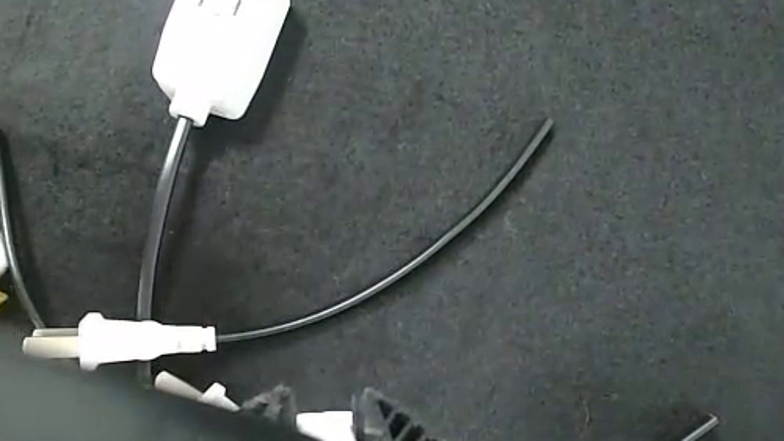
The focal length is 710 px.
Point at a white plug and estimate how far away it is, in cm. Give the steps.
Pixel: (231, 3)
Edge pixels: (167, 16), (270, 56)
Apparent size = √((270 - 167)² + (56 - 16)²) = 110 px
Physical size ≈ 3.4 cm
Distance from the camera = focal length · physical size / apparent size = 710 · 3.4 / 110 = 21.9 cm
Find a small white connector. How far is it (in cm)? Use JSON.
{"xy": [99, 341], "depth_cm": 20.6}
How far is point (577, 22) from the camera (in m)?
0.236
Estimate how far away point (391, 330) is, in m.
0.219
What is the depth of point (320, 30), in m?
0.241
